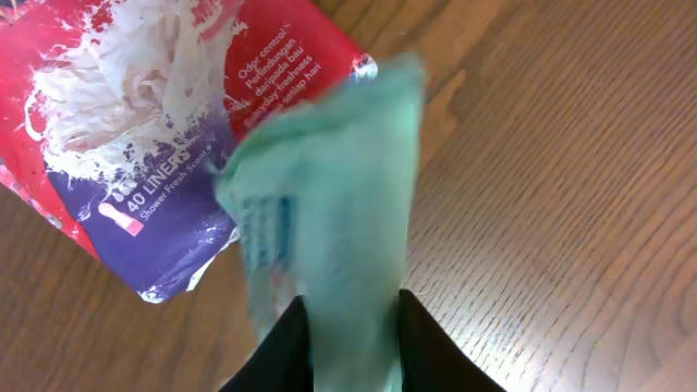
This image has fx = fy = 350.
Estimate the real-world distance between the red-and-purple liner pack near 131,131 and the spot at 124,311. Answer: 116 mm
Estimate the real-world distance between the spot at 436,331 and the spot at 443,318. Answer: 137 mm
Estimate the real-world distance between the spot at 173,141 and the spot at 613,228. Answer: 223 mm
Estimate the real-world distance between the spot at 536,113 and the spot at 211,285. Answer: 196 mm
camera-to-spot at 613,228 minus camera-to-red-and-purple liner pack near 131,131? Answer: 66 mm
